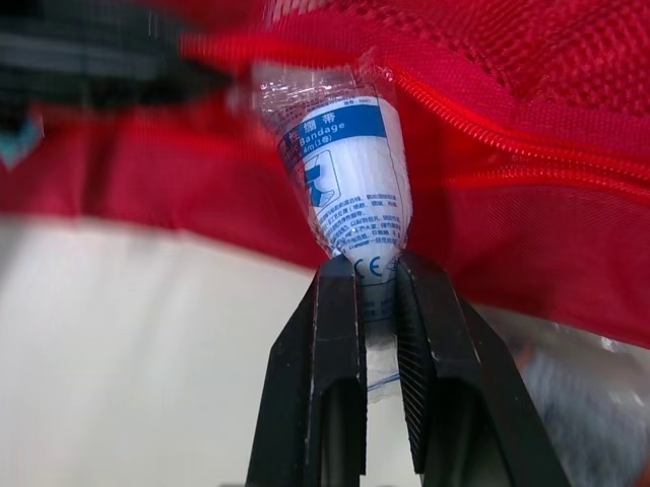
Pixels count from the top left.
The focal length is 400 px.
Q: Tell me the distance between the camera and the bandage near [343, 153]. No need to be exact.
A: Depth: 97 millimeters.
Q: I'd like the distance from the camera to point [614, 205]. No need to be exact.
A: That's 103 millimeters.
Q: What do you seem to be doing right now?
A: I seem to be moving a wrapped bandage into or out of a first aid pouch.
Q: How far into the scene is point [57, 61], counting from the camera? No need to be exact.
A: It's 115 millimeters away.
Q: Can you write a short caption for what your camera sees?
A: Black gripper jaws hold a plastic-wrapped roll beside an open red zippered bag.
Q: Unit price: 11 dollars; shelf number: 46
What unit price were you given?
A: The unit price I was given is 11 dollars.
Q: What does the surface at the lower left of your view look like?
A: A plain, whitish surface
Q: How far from the camera would you say point [456, 299] is? No need to be exact.
A: 72 millimeters, roughly.
